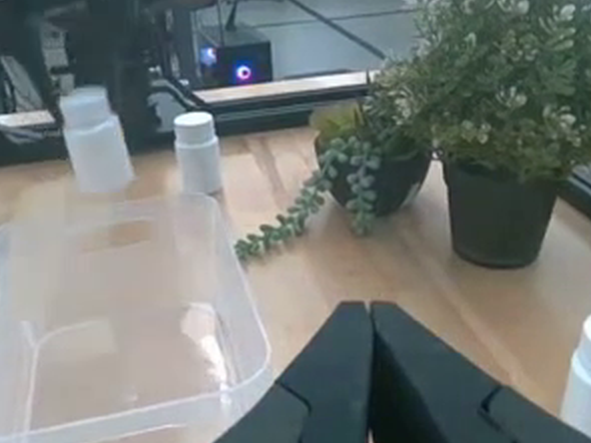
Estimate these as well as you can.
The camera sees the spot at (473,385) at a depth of 72 mm.
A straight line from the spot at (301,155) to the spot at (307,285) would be 251 mm long.
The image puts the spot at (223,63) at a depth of 3138 mm.
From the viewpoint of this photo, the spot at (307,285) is 464 mm away.
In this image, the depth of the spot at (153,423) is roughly 251 mm.
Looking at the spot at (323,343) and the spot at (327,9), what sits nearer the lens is the spot at (323,343).
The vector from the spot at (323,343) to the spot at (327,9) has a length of 4250 mm.
